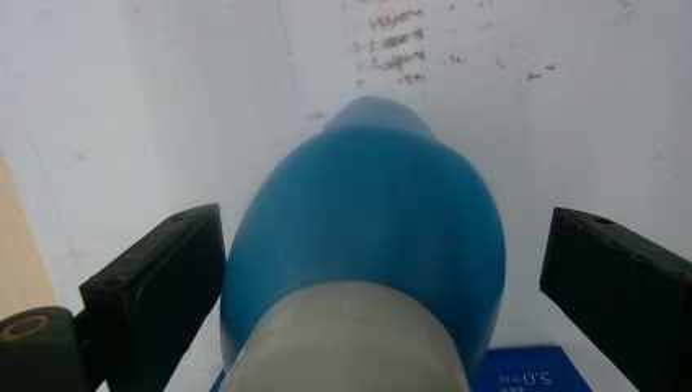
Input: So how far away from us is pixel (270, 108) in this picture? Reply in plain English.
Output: The camera is 8.5 inches from pixel (270, 108).
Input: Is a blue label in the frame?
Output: Yep
